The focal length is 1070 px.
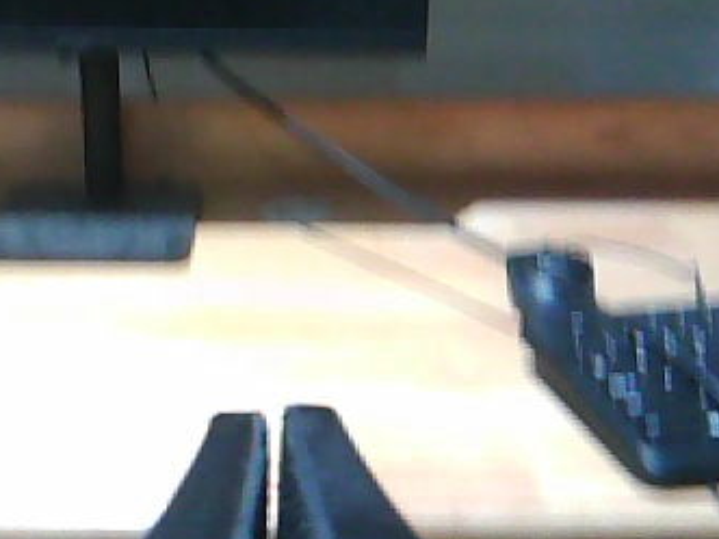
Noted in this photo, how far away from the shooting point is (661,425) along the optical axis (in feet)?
1.93

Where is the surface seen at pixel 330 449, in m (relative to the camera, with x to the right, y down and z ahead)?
(-0.003, 0.018, 0.107)

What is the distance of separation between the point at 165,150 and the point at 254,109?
9.2 cm

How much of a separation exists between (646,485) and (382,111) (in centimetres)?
52.2

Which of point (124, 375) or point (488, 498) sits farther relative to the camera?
point (124, 375)

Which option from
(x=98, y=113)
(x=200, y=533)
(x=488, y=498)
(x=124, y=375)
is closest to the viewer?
(x=200, y=533)

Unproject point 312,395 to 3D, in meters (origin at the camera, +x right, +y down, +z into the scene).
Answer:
(-0.028, 0.075, 0.651)

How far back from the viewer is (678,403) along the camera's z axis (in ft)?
1.98

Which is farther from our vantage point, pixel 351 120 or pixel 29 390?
pixel 351 120

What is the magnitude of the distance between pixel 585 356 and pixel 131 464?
0.876 ft

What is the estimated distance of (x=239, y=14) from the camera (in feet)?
2.71

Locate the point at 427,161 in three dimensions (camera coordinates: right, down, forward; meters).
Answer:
(0.066, -0.104, 1.033)

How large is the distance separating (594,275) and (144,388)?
0.37 metres

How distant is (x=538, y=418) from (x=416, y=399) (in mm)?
70

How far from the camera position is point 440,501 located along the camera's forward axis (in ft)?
1.83

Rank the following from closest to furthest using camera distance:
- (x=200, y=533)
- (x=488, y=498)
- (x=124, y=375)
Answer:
(x=200, y=533)
(x=488, y=498)
(x=124, y=375)

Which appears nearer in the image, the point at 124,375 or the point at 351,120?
the point at 124,375

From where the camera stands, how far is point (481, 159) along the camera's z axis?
1.04 metres

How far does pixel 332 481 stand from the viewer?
9.9 cm

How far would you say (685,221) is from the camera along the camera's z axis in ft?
3.17

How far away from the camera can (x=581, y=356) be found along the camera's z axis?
0.64m

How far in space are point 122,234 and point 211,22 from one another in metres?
0.18

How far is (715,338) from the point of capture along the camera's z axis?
67.2cm
